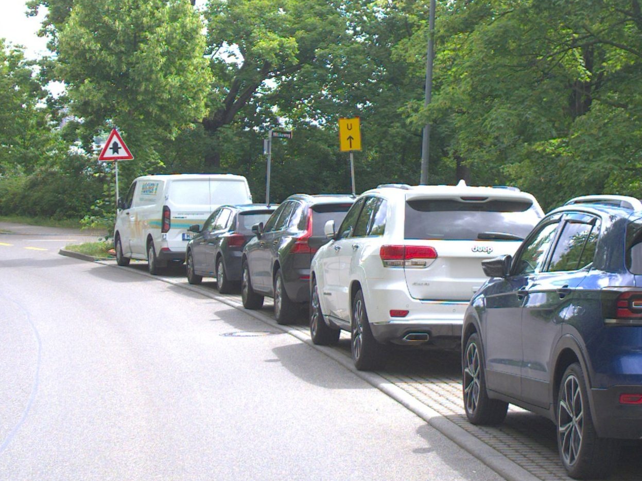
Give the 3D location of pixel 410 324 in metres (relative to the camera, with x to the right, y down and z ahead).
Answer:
(0.79, 0.73, 15.52)

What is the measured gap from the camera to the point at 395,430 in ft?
41.4

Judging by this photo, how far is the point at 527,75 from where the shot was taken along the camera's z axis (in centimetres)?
2729

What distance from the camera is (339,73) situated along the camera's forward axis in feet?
190

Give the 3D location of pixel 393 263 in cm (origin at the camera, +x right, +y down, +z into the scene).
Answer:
(65, 21, 1580)

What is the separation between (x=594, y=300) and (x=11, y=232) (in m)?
46.9

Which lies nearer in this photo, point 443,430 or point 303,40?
point 443,430

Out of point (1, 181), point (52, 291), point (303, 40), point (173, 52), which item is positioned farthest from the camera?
point (1, 181)

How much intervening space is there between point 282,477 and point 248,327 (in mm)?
12397

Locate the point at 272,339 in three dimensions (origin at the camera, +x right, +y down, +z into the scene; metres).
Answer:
(-0.58, 1.17, 20.99)

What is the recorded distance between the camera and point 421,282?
613 inches

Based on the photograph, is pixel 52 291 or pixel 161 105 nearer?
pixel 52 291

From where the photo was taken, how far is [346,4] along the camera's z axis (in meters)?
64.7

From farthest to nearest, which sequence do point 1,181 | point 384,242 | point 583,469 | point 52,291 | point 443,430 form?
point 1,181 → point 52,291 → point 384,242 → point 443,430 → point 583,469

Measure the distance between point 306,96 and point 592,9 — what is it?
3609cm

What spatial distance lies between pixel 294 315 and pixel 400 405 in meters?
8.23

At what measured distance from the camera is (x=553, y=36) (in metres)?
28.4

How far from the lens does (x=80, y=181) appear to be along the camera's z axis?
2339 inches

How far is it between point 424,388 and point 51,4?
166 feet

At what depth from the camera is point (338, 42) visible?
2314 inches

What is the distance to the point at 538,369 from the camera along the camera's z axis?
10763 mm

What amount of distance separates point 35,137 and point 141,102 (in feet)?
98.7

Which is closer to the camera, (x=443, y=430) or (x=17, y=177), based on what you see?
(x=443, y=430)
